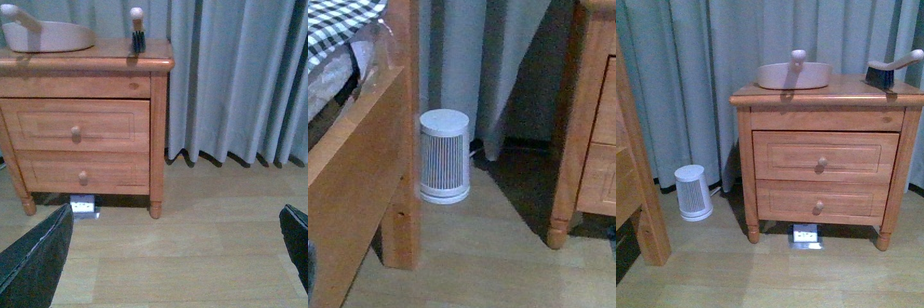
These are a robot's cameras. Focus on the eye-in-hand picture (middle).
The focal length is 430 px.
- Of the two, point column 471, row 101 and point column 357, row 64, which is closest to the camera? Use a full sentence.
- Comparing how far point column 471, row 101 and point column 357, row 64 are from the camera, the nearer is point column 357, row 64.
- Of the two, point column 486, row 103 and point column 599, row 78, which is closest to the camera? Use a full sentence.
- Comparing how far point column 486, row 103 and point column 599, row 78 are from the camera, the nearer is point column 599, row 78.
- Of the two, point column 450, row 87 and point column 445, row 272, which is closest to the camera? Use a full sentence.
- Comparing how far point column 450, row 87 and point column 445, row 272 are from the camera, the nearer is point column 445, row 272.
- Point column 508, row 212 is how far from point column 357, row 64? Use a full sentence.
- Point column 357, row 64 and point column 508, row 212 are 58.4 centimeters apart.
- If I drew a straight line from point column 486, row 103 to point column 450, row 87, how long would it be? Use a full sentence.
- As the crow flies, point column 486, row 103 to point column 450, row 87 is 11.4 centimeters.
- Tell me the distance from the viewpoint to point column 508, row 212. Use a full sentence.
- The distance from the camera to point column 508, row 212 comes out to 97.6 centimeters.
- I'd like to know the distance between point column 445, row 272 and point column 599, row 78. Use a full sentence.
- Point column 445, row 272 and point column 599, row 78 sit about 44.1 centimeters from each other.
